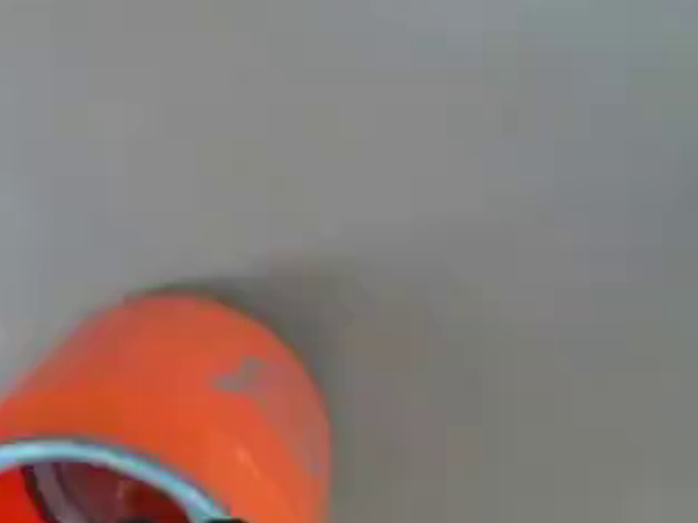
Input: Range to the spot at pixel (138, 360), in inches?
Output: 15.5 inches.
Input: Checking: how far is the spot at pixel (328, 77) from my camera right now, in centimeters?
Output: 48.5 centimeters.
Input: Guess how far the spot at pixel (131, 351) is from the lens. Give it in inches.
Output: 16.0 inches.
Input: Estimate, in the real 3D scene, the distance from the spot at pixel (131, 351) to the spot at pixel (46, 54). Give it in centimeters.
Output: 19.3 centimeters.
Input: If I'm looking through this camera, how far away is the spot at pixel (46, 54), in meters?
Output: 0.482 meters.
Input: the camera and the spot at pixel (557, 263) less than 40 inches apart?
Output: Yes.
